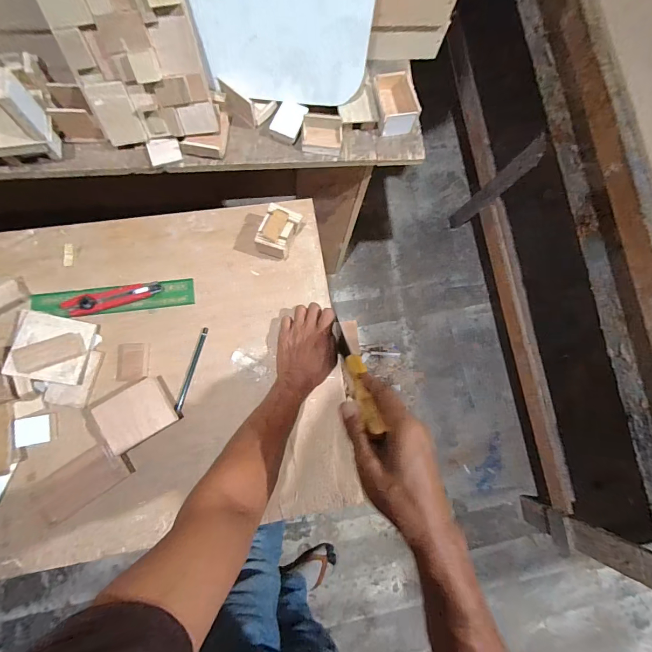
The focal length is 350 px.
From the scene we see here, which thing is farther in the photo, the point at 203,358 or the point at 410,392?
the point at 410,392

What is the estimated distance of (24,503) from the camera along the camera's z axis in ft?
1.66

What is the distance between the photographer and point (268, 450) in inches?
15.82

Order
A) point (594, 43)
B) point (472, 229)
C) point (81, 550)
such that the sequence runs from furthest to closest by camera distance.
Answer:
point (472, 229) → point (594, 43) → point (81, 550)

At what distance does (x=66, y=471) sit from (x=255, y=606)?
394mm

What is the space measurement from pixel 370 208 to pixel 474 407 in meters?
0.91

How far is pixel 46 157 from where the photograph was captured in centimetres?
59.1

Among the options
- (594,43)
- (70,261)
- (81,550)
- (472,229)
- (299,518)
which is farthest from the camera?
(472,229)

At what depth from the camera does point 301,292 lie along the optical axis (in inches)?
24.02

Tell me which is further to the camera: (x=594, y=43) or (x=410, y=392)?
(x=410, y=392)

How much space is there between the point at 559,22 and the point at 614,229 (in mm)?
561

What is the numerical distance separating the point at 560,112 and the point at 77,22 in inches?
43.54

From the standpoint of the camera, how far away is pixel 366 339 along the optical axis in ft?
4.53

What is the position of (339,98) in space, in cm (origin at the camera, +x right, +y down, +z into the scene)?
(2.3, -40.3, 62.1)

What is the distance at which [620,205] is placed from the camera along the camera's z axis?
797 millimetres

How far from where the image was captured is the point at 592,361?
1.41 metres

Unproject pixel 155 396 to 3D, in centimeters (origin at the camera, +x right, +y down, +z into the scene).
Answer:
(-25.7, 10.6, 52.7)

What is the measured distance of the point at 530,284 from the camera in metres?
1.65

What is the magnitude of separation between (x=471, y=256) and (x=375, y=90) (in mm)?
1039

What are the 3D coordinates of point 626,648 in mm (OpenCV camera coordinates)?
(1085, 1165, 1264)

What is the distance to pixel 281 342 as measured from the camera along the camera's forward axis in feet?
1.85

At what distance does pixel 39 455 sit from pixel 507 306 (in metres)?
1.38

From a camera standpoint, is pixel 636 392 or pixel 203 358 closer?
pixel 203 358
